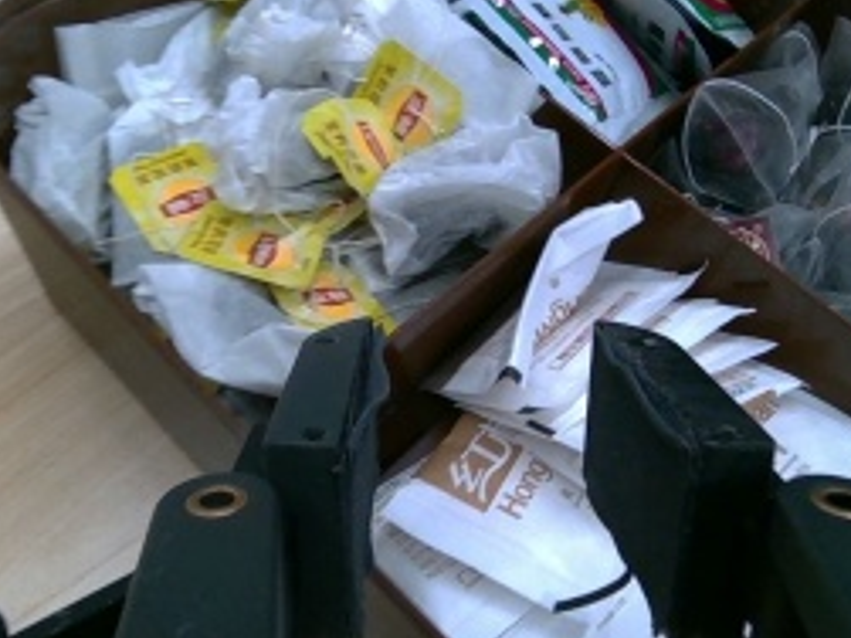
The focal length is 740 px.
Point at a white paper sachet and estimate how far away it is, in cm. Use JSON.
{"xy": [486, 507], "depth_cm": 16.7}
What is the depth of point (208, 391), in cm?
13.6
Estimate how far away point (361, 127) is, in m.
0.193
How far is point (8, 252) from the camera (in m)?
0.214
